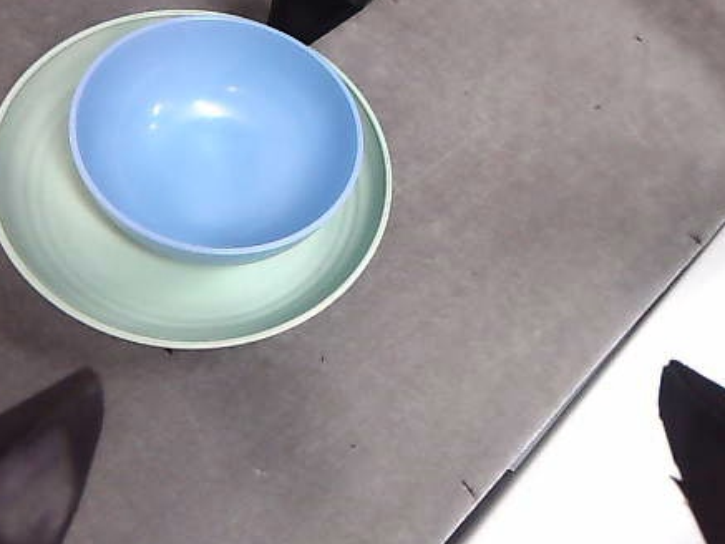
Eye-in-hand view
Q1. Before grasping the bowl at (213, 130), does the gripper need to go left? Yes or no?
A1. Yes.

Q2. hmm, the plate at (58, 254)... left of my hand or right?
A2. Left.

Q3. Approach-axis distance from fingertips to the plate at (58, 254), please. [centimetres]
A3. 20.6 centimetres.

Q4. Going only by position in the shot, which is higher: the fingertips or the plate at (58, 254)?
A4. The plate at (58, 254).

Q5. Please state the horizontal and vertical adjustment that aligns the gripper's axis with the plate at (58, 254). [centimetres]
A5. 14.7 centimetres left, 6.9 centimetres down.

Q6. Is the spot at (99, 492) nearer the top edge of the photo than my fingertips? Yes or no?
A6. No.

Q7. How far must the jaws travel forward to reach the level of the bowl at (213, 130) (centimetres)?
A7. 28.1 centimetres.

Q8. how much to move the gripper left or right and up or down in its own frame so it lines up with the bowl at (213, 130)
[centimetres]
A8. 9.1 centimetres left, 3.1 centimetres down.

